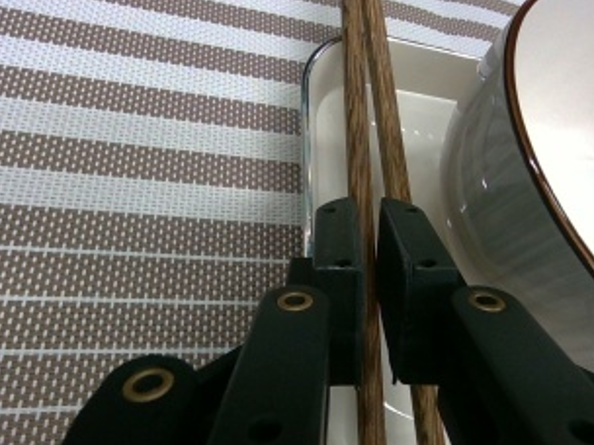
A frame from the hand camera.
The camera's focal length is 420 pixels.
### What depth would a depth sensor at the camera report for the small square dish at [327, 104]? Reply in plain English.
About 5.9 in.

### Let me check the distance from the spot at pixel [491, 241] to the white bowl at [579, 84]. Reply in plain English.
~2.9 in

### Say the depth of the white bowl at [579, 84]. Reply in plain English.
The white bowl at [579, 84] sits about 4.8 in away.

### Please estimate how far the spot at pixel [417, 358] lies from the small square dish at [327, 104]. Reply in plain English.
3.9 in

### Tell me how far into the scene the spot at pixel [423, 260] sits, measured from the camera. Reply in plain English.
About 3.1 in from the camera.

### The spot at pixel [165, 387] and the spot at pixel [438, 10]: which one is nearer to the camera? Reply in plain English.
The spot at pixel [165, 387] is nearer the lens.

### Could you estimate how far the spot at pixel [237, 90] is from the camera? Reply in plain English.
Depth: 5.8 in.

